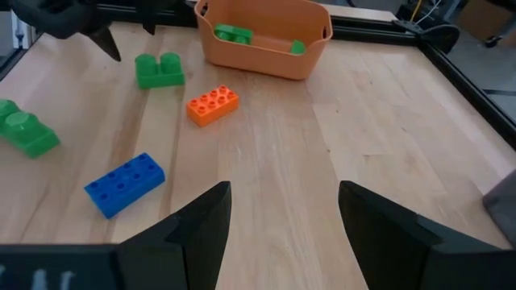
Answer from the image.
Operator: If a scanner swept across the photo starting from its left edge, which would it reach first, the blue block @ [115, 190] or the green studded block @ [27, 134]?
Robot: The green studded block.
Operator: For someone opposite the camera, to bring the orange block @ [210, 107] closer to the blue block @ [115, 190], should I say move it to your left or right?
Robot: Right.
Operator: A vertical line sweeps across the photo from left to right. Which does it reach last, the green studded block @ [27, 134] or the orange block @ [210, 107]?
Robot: The orange block.
